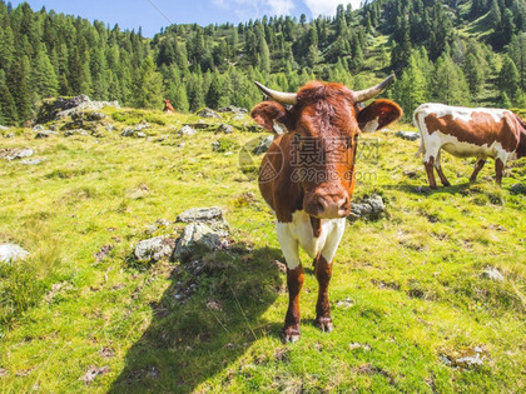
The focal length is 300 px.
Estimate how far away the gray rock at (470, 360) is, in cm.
407.8
